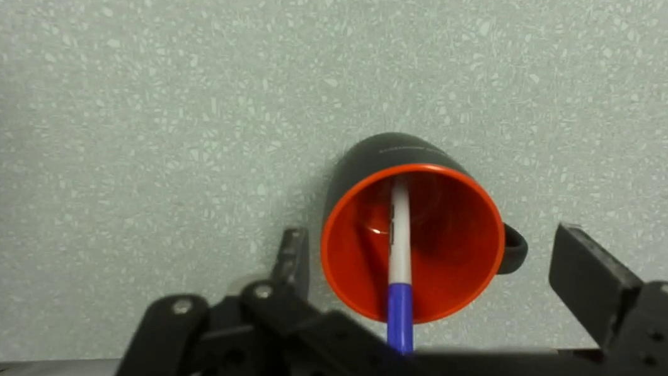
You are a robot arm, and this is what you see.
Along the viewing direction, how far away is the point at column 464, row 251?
245 millimeters
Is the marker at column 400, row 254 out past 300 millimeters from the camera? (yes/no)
no
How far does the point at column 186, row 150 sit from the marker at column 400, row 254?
149 millimeters
